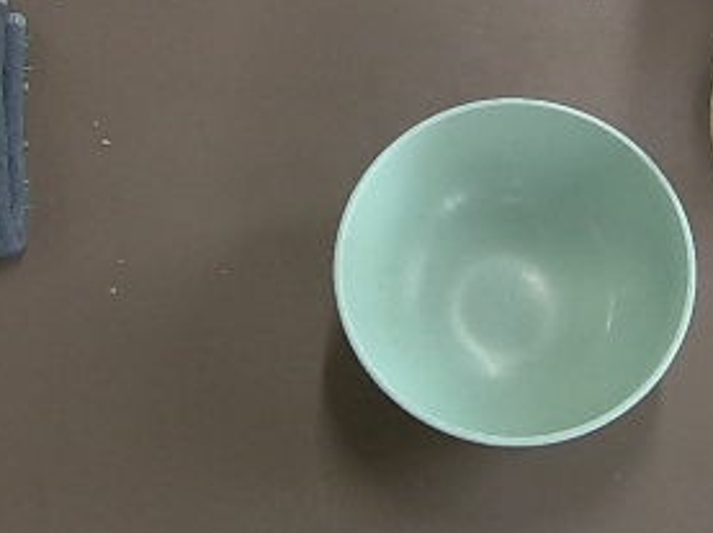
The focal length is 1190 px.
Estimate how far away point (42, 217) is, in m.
0.51
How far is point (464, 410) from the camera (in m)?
0.44
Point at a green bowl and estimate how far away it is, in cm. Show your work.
Position in the image: (513, 261)
Edges: (335, 271), (693, 271)
Apparent size = 693 - 335 = 358 px
True size ≈ 13.2 cm
Depth = focal length × true size / apparent size = 1190 × 13.2 / 358 = 43.9 cm
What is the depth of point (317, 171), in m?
0.52
